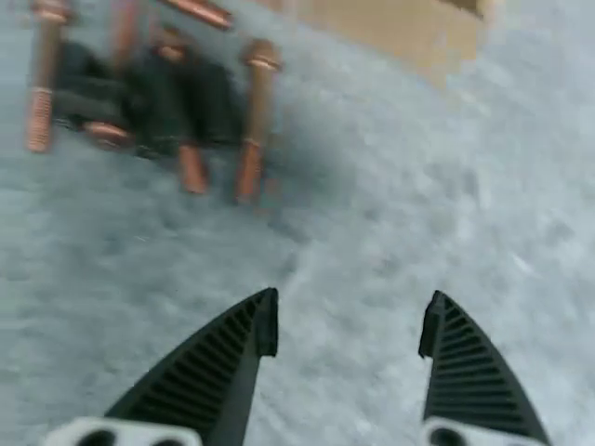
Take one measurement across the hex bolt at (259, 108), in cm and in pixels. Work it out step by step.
Real size ≈ 7.6 cm
Edges: (253, 196), (264, 39)
Size in pixels = √((264 − 253)² + (196 − 39)²) = 157 px
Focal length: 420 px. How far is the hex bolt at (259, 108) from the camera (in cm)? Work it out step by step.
Depth = focal length × real size / size in pixels = 420 × 7.6 / 157 = 20.3 cm
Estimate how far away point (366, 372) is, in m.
0.193
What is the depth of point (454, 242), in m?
0.197
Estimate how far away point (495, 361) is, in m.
0.093
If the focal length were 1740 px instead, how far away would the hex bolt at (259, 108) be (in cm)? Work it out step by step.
Depth = focal length × real size / size in pixels = 1740 × 7.6 / 157 = 84.2 cm
